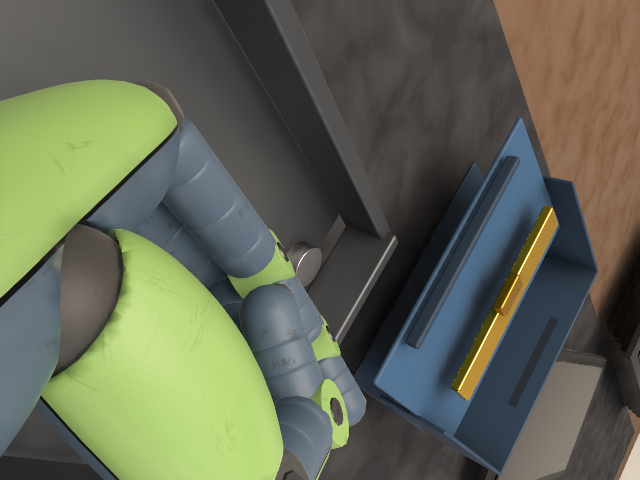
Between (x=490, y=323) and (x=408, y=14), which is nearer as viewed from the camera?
(x=408, y=14)

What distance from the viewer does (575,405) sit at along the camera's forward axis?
33.52 inches

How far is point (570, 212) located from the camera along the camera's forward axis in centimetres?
49.9

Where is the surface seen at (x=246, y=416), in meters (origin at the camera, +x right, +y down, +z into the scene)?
(-0.011, 0.027, 0.091)

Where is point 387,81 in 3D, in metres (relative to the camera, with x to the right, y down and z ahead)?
(0.046, -0.109, 0.401)

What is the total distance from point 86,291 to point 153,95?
0.06 m

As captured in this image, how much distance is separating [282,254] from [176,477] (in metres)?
0.09

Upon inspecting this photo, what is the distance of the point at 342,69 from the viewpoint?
366mm

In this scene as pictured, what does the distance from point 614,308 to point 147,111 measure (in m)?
1.05

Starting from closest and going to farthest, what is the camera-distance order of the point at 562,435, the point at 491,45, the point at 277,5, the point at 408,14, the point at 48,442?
1. the point at 277,5
2. the point at 48,442
3. the point at 408,14
4. the point at 491,45
5. the point at 562,435

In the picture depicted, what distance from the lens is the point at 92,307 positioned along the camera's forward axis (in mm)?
76

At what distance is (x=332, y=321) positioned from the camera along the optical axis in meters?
0.33

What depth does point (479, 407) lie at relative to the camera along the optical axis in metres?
0.56

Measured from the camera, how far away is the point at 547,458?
2.689 feet

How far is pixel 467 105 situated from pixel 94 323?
1.486 feet

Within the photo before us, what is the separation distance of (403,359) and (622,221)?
2.350ft

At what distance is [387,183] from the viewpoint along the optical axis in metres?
0.43

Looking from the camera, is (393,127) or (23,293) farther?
(393,127)

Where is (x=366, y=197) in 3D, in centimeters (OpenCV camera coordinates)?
(2.4, -2.2, 30.0)

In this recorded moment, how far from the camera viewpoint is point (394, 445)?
0.56 meters

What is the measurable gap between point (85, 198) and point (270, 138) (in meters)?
0.20

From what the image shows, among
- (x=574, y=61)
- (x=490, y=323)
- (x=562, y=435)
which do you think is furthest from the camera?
(x=562, y=435)

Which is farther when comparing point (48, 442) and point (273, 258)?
point (48, 442)
